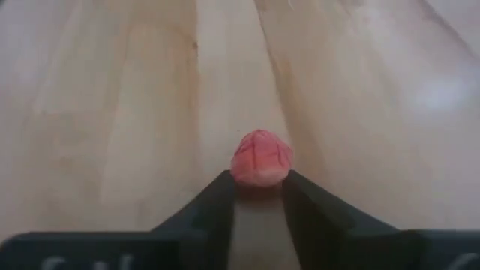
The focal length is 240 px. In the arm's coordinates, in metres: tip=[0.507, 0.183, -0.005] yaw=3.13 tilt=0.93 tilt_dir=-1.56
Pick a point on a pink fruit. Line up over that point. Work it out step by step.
Pink fruit: pixel (262, 158)
Going straight down, the gripper lands at: (261, 176)
Gap right in the picture ≈ 0.000 m
Gap up in the picture ≈ 0.000 m
Picture right, in the arm's axes = (cos(yaw), sin(yaw)) = (cos(3.13), sin(3.13)) = (-1.000, 0.012)
Picture up, in the arm's axes = (-sin(yaw), cos(yaw)) = (-0.012, -1.000)
Move = gap right × picture right + gap up × picture up = 0.000 × (-1.000, 0.012) + 0.000 × (-0.012, -1.000) = (0.000, 0.000) m
Goal = tip + move = (0.507, 0.183) + (0.000, 0.000) = (0.507, 0.183) m
Distance to move = √(0.000² + 0.000²) = 0.000 m
Lined up before moving (within 0.02 m)? 0.000 < 0.02, so yes
